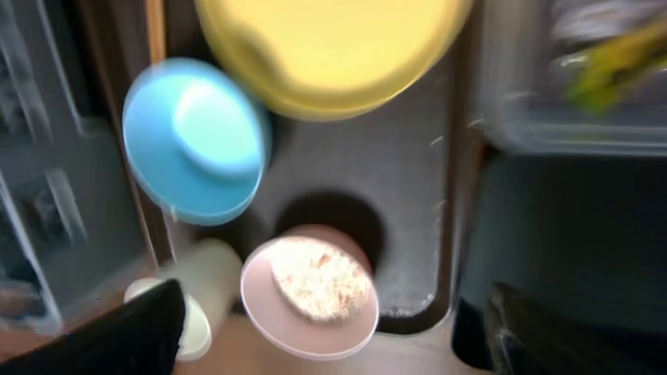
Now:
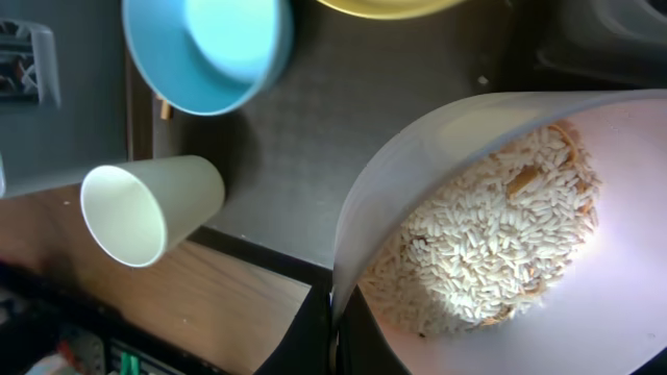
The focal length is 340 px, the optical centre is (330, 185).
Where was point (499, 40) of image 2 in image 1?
[438, 113]
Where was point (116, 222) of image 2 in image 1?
hidden
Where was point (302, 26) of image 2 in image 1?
[277, 125]
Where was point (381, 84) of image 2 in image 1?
[353, 160]
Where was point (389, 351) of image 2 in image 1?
on the gripper
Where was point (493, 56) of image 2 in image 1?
[436, 126]
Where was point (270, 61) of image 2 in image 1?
[261, 171]
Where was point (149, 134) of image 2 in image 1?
[163, 231]
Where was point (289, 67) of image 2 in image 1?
[273, 158]
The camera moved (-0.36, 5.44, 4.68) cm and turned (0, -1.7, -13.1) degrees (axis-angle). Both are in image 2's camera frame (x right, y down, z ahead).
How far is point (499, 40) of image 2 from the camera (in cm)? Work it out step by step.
Same point in image 1: (438, 113)
Lens distortion: small
Without the rotation = (438, 113) rotated by (0, 1.7, 13.1) degrees = (463, 140)
Parallax in y = 140 − 40 = 100 px
Pixels from centre = 140 − 185 = -45 px
Depth = (focal length × move down − pixels from centre × move ahead) ÷ parallax = (340 × 5.44 − (-45) × 4.68) ÷ 100 = (1849.6 − (-210.6)) ÷ 100 = 2060.2 ÷ 100 = 20.6 cm
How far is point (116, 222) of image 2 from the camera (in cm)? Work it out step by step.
Same point in image 1: hidden, so can't triangulate
Depth ≈ 25.5 cm
